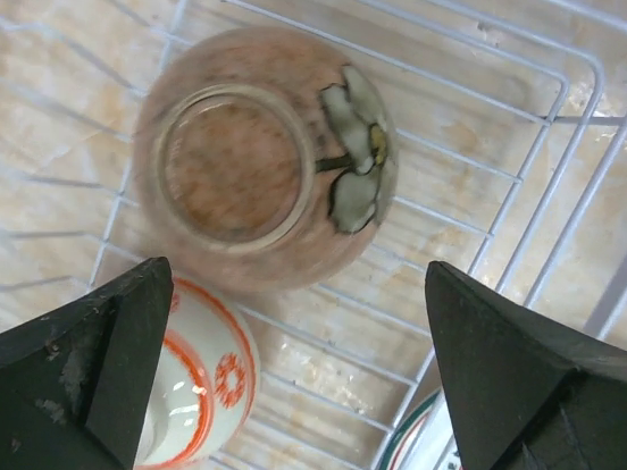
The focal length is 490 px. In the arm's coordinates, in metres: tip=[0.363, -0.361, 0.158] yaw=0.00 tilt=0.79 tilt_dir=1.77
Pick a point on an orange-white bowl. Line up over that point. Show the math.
Orange-white bowl: at (197, 387)
Where the gripper would land: (319, 247)
Gap right in the picture: about -0.061 m
Gap up in the picture: about -0.073 m
Picture right, in the arm's axes = (cos(yaw), sin(yaw)) = (cos(0.00), sin(0.00)) = (1.000, 0.000)
Picture up, in the arm's axes = (-sin(yaw), cos(yaw)) = (0.000, 1.000)
Move = gap right * picture right + gap up * picture up = -0.061 * (1.000, 0.000) + (-0.073) * (0.000, 1.000) = (-0.061, -0.073) m
Goal = tip + move = (0.363, -0.361) + (-0.061, -0.073) = (0.302, -0.434) m
Distance to move = sqrt((-0.061)^2 + (-0.073)^2) = 0.095 m
Already lined up (within 0.02 m)? 0.095 >= 0.02, so no
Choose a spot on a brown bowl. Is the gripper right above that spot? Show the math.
Brown bowl: at (265, 171)
Where the gripper would land: (319, 247)
Gap right in the picture: about -0.020 m
Gap up in the picture: about 0.030 m
Picture right, in the arm's axes = (cos(yaw), sin(yaw)) = (cos(0.00), sin(0.00)) = (1.000, 0.000)
Picture up, in the arm's axes = (-sin(yaw), cos(yaw)) = (0.000, 1.000)
Move = gap right * picture right + gap up * picture up = -0.020 * (1.000, 0.000) + 0.030 * (0.000, 1.000) = (-0.020, 0.030) m
Goal = tip + move = (0.363, -0.361) + (-0.020, 0.030) = (0.343, -0.331) m
Distance to move = sqrt((-0.020)^2 + 0.030^2) = 0.036 m
Lined up (within 0.02 m)? 0.036 >= 0.02, so no
